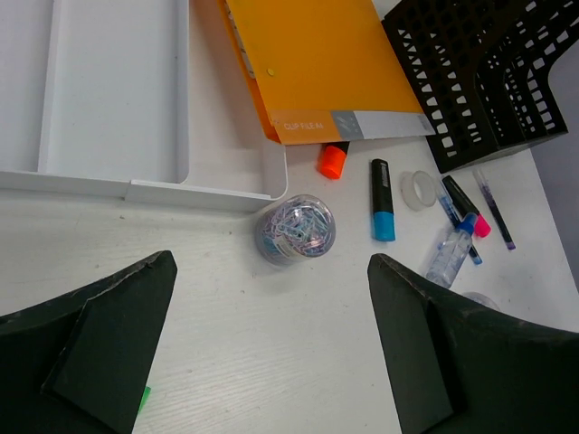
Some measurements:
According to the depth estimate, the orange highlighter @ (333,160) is 15.9 in from the camera.
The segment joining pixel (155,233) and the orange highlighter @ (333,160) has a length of 8.3 in.
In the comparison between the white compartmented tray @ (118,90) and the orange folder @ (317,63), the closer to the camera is the white compartmented tray.
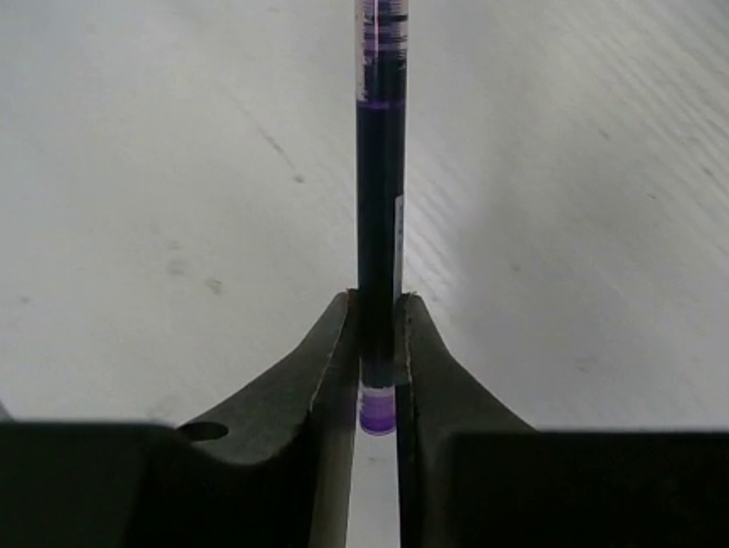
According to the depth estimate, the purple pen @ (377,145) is 4.9 in from the camera.
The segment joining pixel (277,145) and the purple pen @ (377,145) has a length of 3.6 in.
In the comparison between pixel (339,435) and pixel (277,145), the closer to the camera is pixel (339,435).
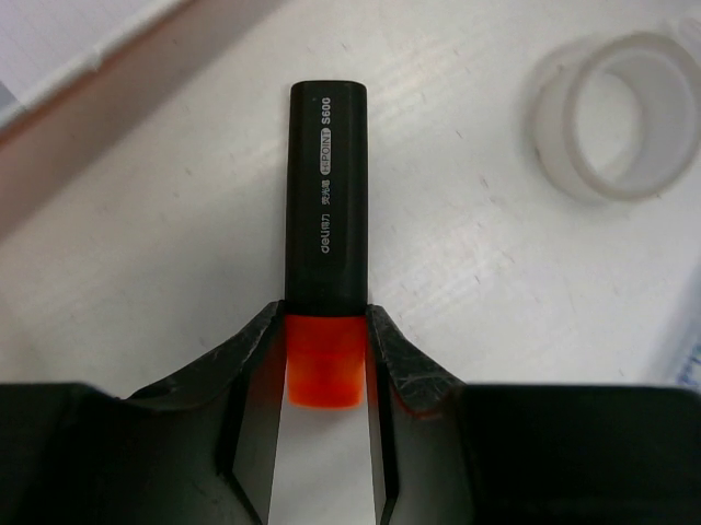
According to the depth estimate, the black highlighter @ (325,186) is 5.2 in from the camera.
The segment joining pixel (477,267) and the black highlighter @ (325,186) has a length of 2.5 in.
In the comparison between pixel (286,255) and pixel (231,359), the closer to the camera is pixel (231,359).
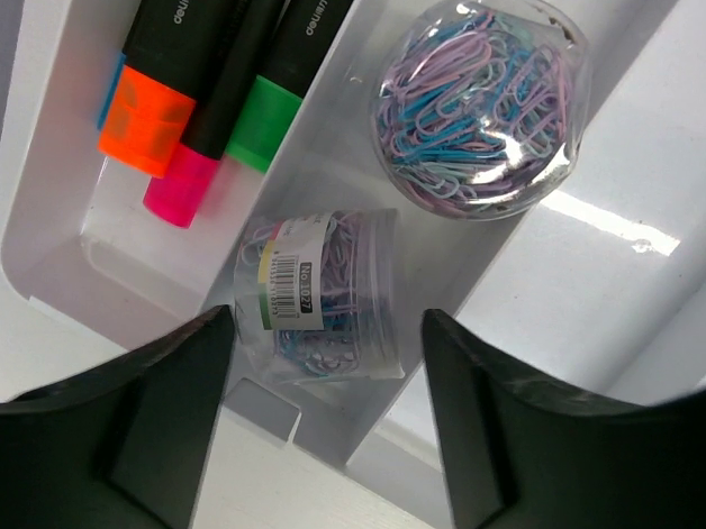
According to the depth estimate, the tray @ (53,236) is 7.3 in from the camera.
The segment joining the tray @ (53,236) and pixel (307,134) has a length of 4.8 in.
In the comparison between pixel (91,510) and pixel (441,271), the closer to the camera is pixel (91,510).
